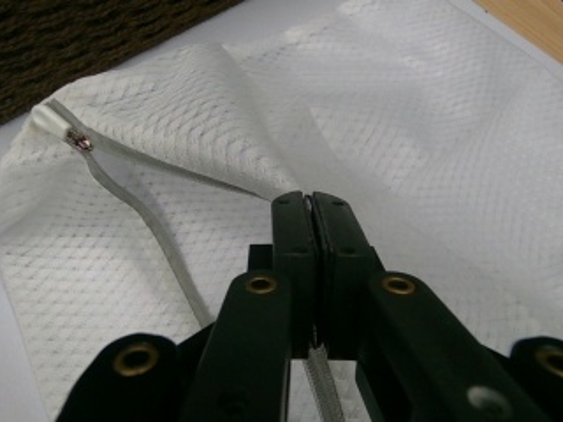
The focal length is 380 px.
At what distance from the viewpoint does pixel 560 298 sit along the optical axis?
22.6cm

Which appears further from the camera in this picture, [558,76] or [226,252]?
[558,76]

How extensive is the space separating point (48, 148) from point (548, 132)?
31.1 centimetres

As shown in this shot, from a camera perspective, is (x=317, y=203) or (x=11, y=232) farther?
(x=11, y=232)

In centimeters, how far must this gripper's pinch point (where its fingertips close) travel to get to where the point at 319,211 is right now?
1.4

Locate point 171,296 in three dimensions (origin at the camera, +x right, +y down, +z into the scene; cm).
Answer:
(-5.9, 4.6, 20.4)

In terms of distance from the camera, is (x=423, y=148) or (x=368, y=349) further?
(x=423, y=148)

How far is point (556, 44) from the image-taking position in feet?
1.008

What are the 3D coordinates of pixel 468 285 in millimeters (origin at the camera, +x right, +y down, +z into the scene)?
(108, 43, 222)

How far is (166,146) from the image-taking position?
0.542 feet

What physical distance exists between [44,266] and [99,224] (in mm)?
35

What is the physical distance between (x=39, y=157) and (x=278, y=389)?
0.179 metres

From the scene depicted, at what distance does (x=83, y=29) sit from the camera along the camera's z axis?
226 mm

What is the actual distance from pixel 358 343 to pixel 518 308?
0.186 meters

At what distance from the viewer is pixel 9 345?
0.627 ft

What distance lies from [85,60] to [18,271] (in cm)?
13.7

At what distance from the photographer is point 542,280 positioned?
230 mm

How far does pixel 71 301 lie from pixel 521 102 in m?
0.319

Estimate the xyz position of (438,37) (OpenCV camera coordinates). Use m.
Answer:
(0.120, -0.132, 0.291)

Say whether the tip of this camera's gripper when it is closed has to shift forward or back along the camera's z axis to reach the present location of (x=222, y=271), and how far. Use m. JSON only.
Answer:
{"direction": "forward", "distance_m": 0.098}

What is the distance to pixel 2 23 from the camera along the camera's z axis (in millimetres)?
196

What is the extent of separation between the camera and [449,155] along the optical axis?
0.843ft

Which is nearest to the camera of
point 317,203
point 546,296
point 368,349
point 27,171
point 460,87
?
point 368,349

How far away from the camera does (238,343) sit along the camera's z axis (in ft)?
0.191

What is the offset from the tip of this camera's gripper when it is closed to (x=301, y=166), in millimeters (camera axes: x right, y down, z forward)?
(6, -35, 129)

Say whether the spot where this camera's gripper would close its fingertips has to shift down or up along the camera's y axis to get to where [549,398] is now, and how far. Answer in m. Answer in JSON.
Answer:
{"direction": "down", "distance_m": 0.019}

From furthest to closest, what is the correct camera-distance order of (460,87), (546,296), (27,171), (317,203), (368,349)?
(460,87), (546,296), (27,171), (317,203), (368,349)
